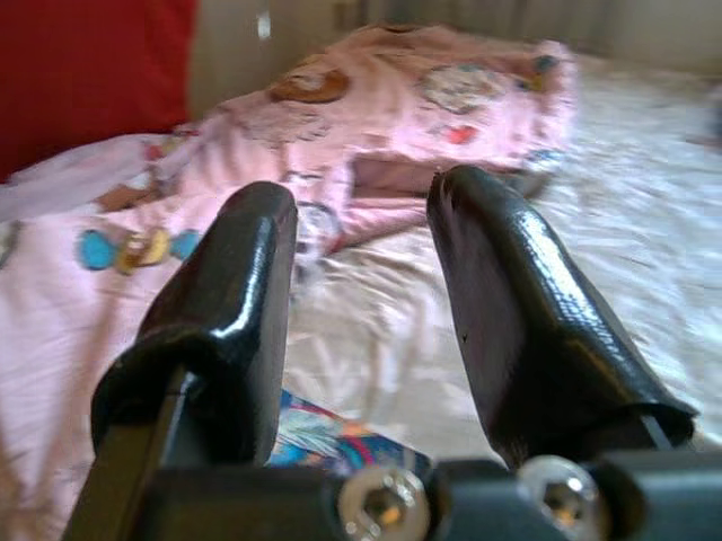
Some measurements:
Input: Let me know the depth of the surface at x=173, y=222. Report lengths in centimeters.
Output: 54.8 cm
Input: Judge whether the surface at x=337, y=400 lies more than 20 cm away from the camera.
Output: Yes
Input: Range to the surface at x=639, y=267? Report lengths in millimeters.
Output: 643 mm
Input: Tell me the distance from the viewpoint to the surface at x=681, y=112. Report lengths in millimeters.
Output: 1009 mm
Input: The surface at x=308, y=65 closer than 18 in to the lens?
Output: No
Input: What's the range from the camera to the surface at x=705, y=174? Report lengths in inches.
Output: 32.8 in
